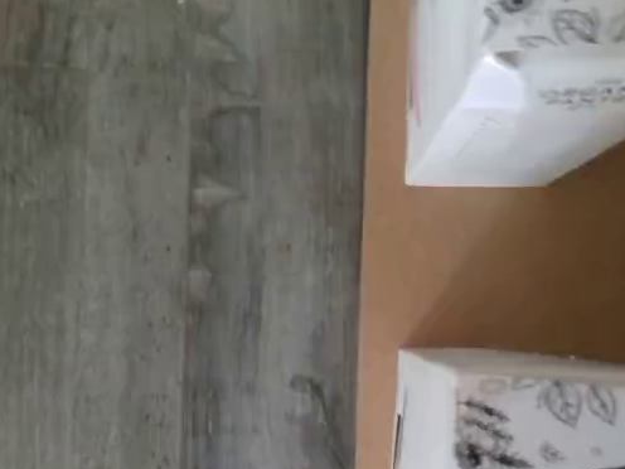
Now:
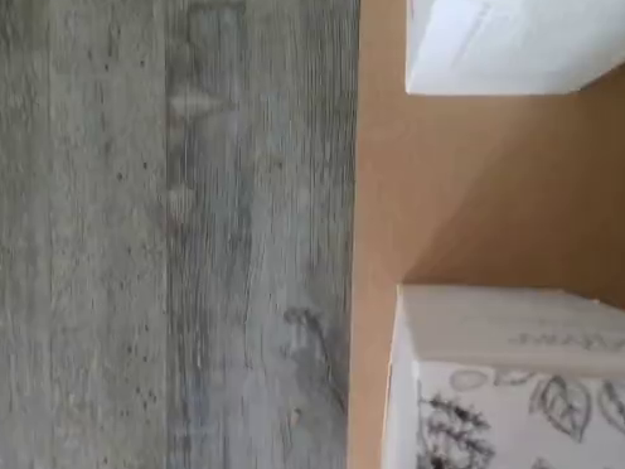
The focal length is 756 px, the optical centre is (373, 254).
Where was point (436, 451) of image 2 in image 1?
[470, 439]
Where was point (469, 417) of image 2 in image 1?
[494, 413]
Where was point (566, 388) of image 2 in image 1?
[563, 390]
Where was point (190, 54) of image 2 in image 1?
[211, 153]
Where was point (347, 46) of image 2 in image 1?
[348, 146]
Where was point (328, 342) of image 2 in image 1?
[329, 407]
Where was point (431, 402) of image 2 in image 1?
[465, 403]
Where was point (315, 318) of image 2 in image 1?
[318, 385]
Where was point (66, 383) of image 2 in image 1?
[86, 449]
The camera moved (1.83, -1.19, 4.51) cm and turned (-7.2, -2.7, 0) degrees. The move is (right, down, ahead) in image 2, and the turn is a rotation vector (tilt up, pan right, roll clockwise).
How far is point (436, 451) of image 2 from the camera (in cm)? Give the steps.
In image 1: (470, 439)
Lens distortion: small
Corrected for the turn = (470, 439) rotated by (7.2, 2.7, 0) degrees = (504, 342)
Disparity in y = 342 − 451 = -109 px
Pixels from centre = 342 − 254 = 88 px
Depth = (focal length × move down − pixels from centre × move ahead) / disparity = (756 × (-1.19) − 88 × 4.51) / (-109) = (-899.64 − 396.88) / (-109) = -1296.52 / (-109) = 11.9 cm
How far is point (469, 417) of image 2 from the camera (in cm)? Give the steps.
In image 1: (494, 413)
Lens distortion: small
Corrected for the turn = (494, 413) rotated by (7.2, 2.7, 0) degrees = (528, 317)
Disparity in y = 317 − 417 = -100 px
Pixels from centre = 317 − 254 = 63 px
Depth = (focal length × move down − pixels from centre × move ahead) / disparity = (756 × (-1.19) − 63 × 4.51) / (-100) = (-899.64 − 284.13) / (-100) = -1183.77 / (-100) = 11.8 cm
